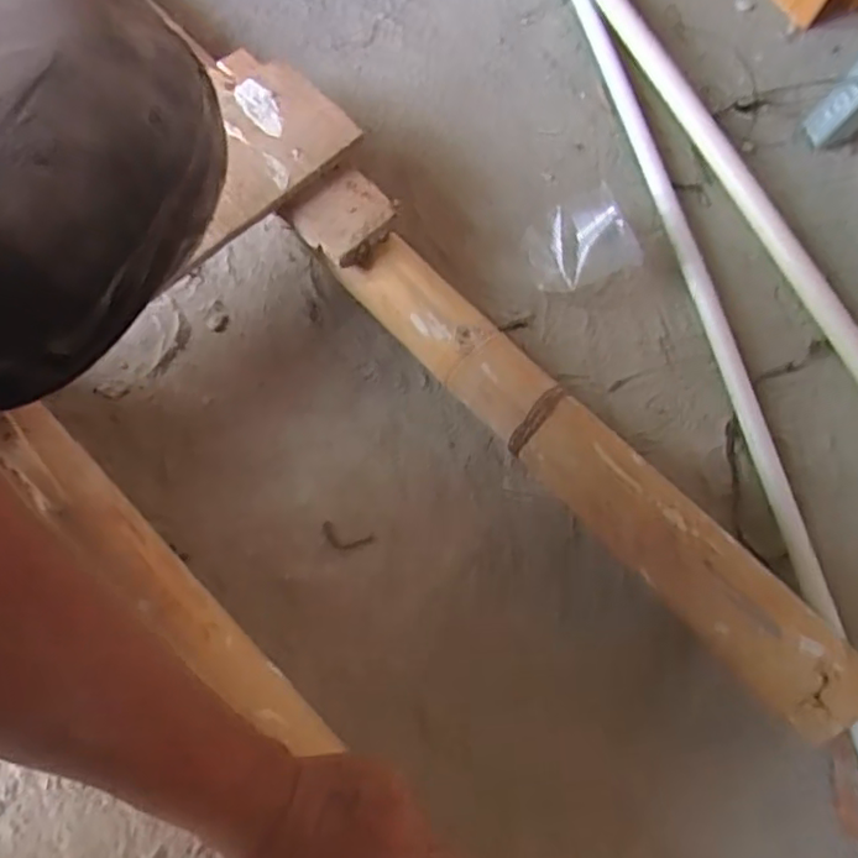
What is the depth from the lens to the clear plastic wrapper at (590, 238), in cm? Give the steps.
Edges: (530, 268), (629, 222)
True size parallel to the image plane ≈ 8.7 cm
Apparent size = √((629 − 530)² + (268 − 222)²) = 109 px
Focal length ≈ 760 px
Distance from the camera = focal length × true size ÷ apparent size = 760 × 8.7 ÷ 109 = 60.7 cm
